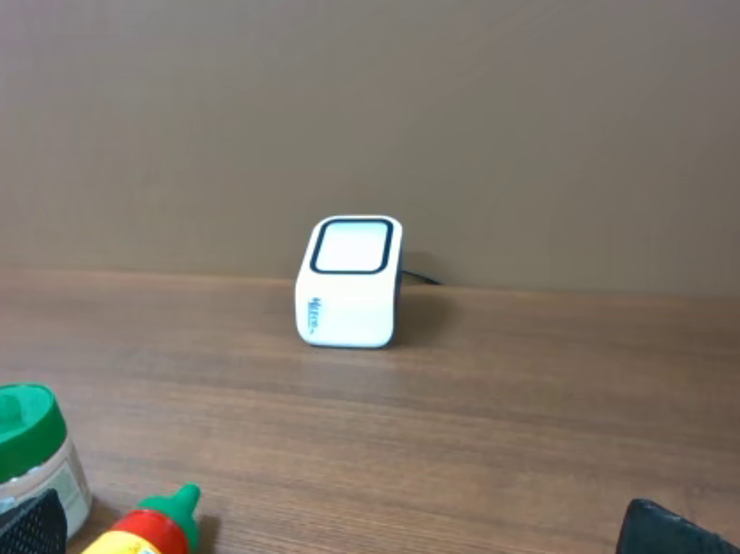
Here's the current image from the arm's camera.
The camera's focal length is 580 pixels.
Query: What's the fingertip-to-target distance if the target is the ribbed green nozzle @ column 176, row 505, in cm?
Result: 24.7
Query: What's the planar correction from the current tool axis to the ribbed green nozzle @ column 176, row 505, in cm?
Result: 9.2 to the left; 15.3 down
